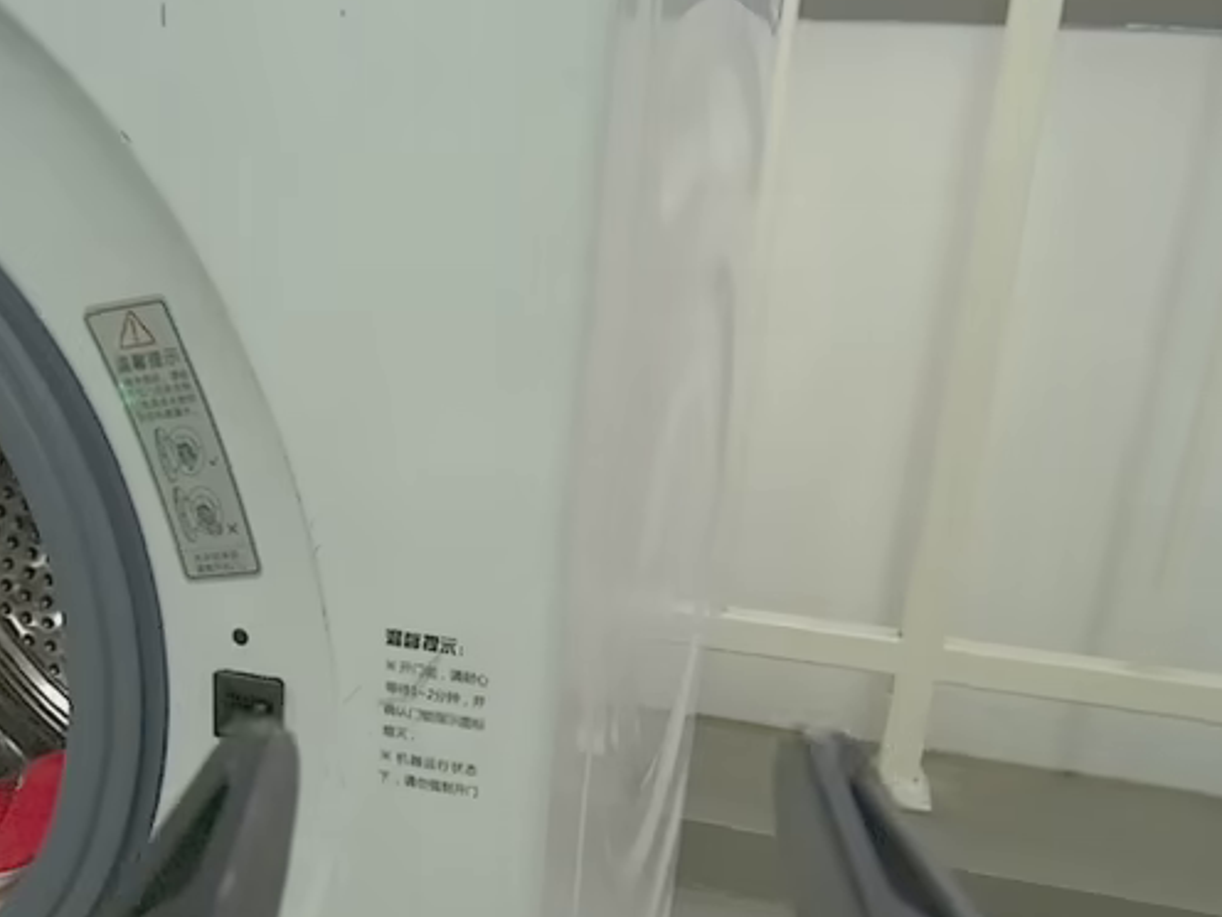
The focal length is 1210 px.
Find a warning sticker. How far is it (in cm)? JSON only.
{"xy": [139, 341], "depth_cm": 34.0}
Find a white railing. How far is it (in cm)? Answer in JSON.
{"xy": [917, 656], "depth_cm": 113.8}
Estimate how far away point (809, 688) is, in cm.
122.3
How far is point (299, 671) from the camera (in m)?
0.35
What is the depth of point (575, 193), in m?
0.28
